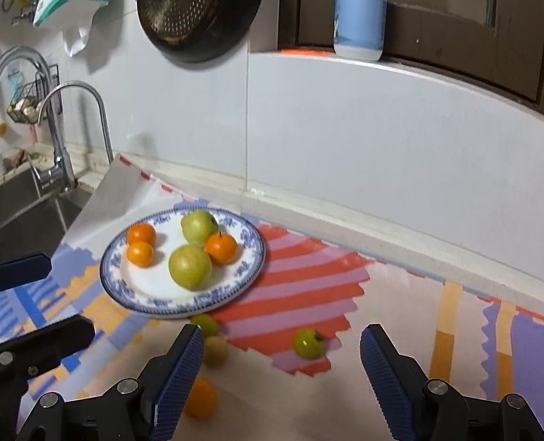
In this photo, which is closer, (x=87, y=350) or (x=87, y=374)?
(x=87, y=374)

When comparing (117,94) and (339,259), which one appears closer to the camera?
(339,259)

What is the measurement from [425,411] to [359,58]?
33.5 centimetres

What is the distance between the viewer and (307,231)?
0.40 meters

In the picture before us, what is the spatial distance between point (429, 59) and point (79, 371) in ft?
1.72

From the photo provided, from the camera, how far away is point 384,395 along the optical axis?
7.9 centimetres

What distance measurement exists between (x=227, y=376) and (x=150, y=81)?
18.39 inches

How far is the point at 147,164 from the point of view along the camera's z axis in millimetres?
531

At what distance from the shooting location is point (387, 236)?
350mm

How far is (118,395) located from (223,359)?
18.7cm

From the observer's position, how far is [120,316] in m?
0.28

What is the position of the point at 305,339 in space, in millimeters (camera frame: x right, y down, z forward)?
(30, 106, 244)

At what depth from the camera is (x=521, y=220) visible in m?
0.25

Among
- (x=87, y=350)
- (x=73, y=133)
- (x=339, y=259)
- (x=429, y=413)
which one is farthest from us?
(x=73, y=133)

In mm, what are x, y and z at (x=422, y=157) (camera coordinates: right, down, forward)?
(166, -74, 290)

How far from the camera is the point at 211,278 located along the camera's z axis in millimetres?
335

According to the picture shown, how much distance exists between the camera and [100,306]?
11.38 inches

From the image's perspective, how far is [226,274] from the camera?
338mm

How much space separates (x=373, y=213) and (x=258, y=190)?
0.561ft

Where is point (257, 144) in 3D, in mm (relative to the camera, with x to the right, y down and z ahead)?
(-21, -106, 398)

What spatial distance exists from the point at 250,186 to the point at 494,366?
0.41 metres

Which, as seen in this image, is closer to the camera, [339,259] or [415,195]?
[415,195]

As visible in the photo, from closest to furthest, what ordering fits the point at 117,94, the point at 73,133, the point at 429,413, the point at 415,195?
the point at 429,413 → the point at 415,195 → the point at 117,94 → the point at 73,133
